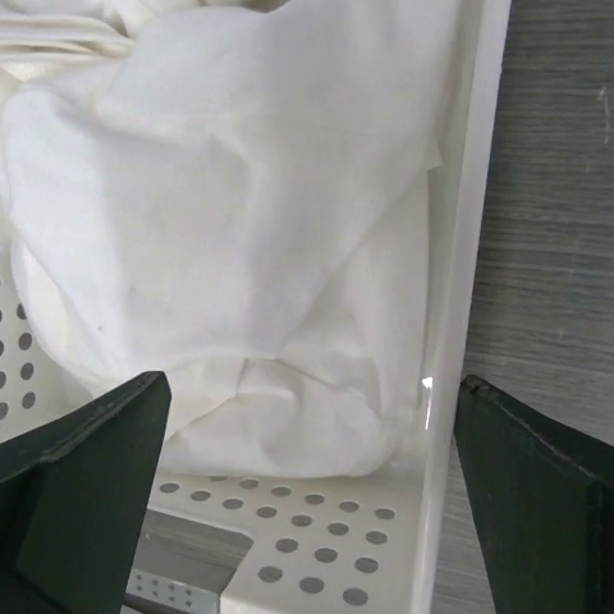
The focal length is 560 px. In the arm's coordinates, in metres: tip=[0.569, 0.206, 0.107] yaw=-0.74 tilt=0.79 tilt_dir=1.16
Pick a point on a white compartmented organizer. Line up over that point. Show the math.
White compartmented organizer: at (344, 534)
Spot straight below the gripper: (362, 339)
Gap right in the picture ≈ -0.002 m
Gap up in the picture ≈ -0.069 m
Picture right, in the arm's axes = (cos(yaw), sin(yaw)) = (cos(-0.74), sin(-0.74)) = (0.738, -0.674)
Picture up, in the arm's axes = (-sin(yaw), cos(yaw)) = (0.674, 0.738)
Move = gap right · picture right + gap up · picture up = -0.002 · (0.738, -0.674) + (-0.069) · (0.674, 0.738) = (-0.048, -0.050) m
Target = tip + move = (0.569, 0.206) + (-0.048, -0.050) = (0.521, 0.156) m
Length of the move = √((-0.048)² + (-0.050)²) = 0.069 m
Lined up to begin with (within 0.02 m)? 0.069 ≥ 0.02, so no
